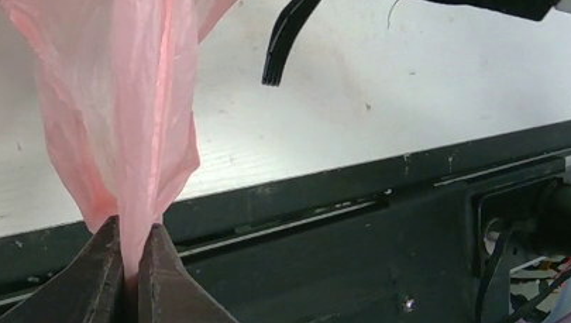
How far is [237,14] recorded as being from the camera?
35.3 centimetres

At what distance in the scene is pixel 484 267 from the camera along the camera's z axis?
539 millimetres

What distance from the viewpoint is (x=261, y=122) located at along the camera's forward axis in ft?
1.225

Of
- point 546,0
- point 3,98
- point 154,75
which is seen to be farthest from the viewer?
point 3,98

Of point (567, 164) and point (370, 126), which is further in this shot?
point (567, 164)

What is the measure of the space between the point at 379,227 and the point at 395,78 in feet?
0.345

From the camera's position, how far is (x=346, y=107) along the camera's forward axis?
0.421 m

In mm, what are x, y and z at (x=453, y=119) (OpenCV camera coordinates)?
(124, -32, 501)

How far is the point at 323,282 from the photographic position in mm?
419

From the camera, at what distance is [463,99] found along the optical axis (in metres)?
0.506

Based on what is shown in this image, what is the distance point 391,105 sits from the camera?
451mm

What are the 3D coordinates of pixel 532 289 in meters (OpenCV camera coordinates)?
(0.211, 0.113, 0.587)

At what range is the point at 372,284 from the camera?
45.2 centimetres

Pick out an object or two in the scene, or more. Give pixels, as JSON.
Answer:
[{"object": "plastic bag", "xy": [127, 28]}]

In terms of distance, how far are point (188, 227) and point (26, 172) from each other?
0.339 ft

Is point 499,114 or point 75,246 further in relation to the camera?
point 499,114

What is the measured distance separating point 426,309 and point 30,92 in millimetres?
348

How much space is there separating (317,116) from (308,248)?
8.6cm
